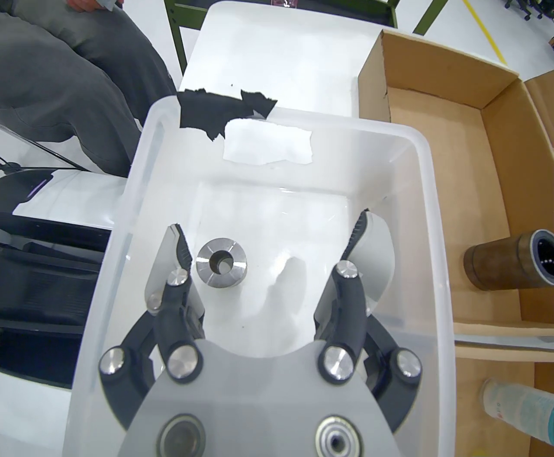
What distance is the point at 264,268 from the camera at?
20.9 cm

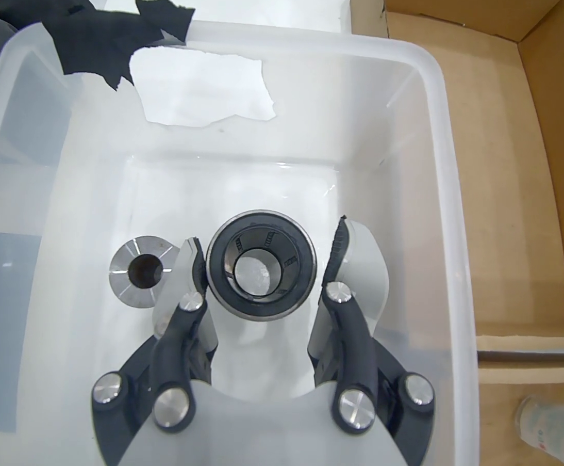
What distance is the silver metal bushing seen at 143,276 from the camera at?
13.0 cm

